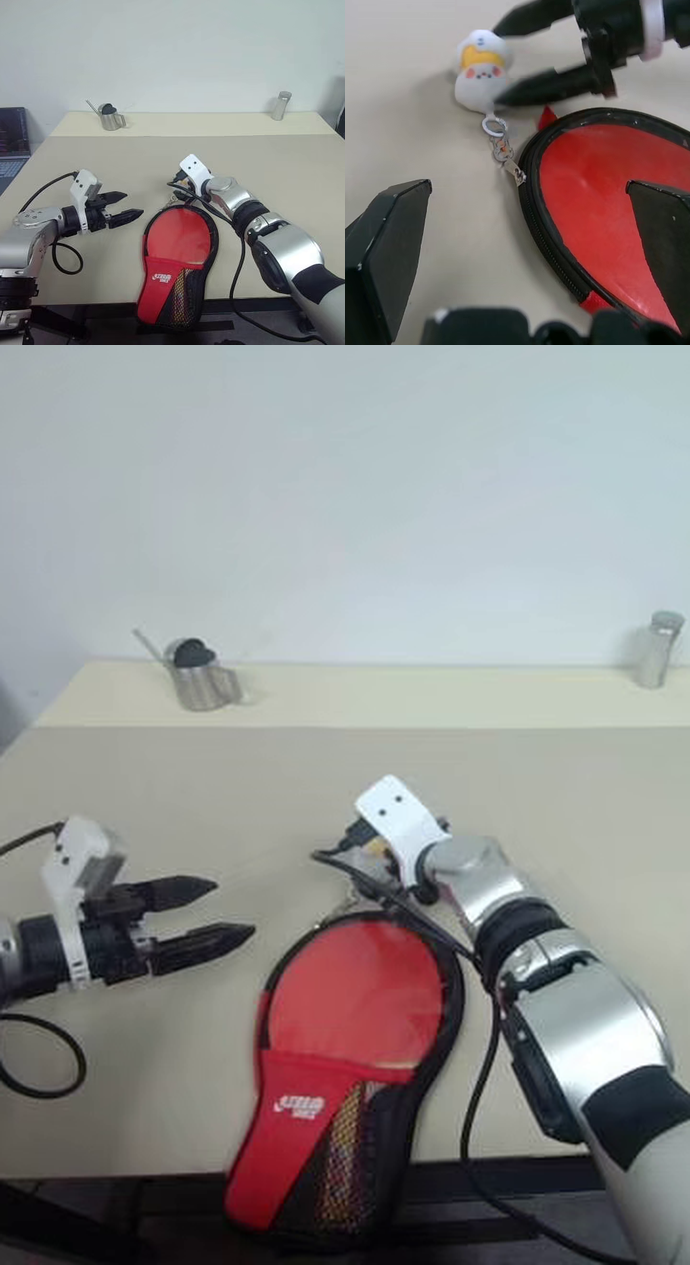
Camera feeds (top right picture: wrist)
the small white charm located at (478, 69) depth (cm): 24
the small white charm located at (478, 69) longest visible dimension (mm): 73
